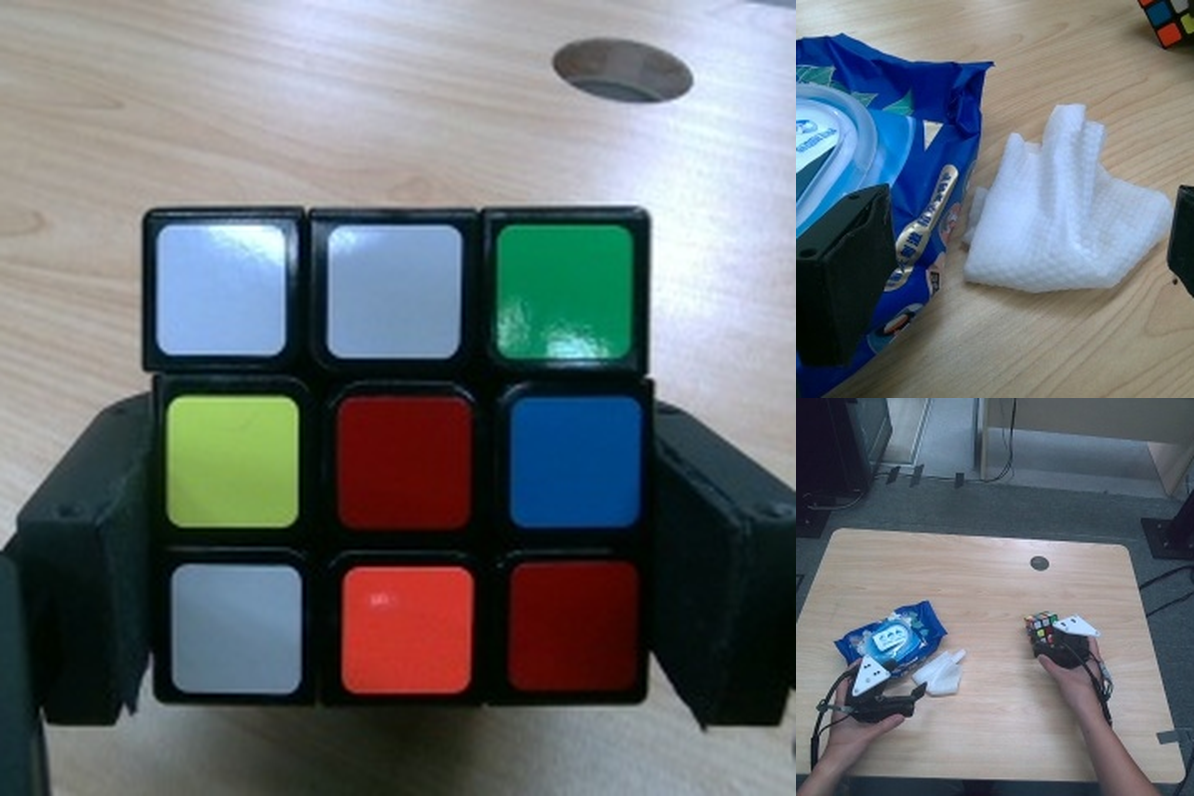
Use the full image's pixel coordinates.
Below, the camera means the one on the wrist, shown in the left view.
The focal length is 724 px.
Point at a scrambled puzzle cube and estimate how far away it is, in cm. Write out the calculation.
Pixel: (396, 452)
Edges: (157, 456), (648, 456)
Size in the image = 648 - 157 = 491 px
Real size ≈ 5.5 cm
Distance = focal length * real size / size in the image = 724 * 5.5 / 491 = 8.1 cm
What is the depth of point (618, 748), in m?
0.118
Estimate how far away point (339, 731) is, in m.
0.119
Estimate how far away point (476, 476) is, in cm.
8.1
